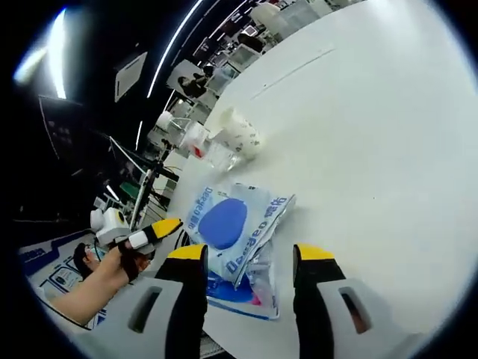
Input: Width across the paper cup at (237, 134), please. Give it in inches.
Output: 2.0 inches
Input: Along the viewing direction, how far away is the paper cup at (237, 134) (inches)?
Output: 9.1 inches
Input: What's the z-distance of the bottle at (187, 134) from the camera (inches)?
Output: 10.2 inches
